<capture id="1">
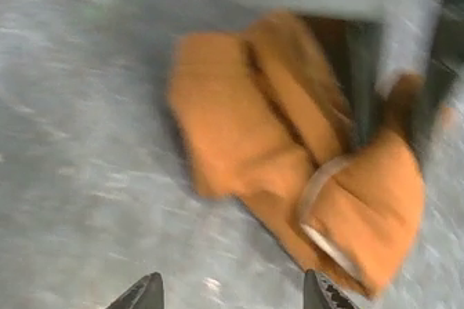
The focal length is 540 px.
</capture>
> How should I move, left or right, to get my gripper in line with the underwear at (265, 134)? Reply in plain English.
Hmm, right.
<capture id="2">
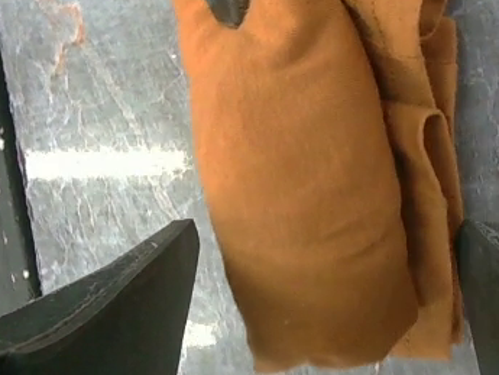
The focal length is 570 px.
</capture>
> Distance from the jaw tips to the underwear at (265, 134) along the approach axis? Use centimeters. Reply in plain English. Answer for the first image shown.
Around 10.0 centimetres forward.
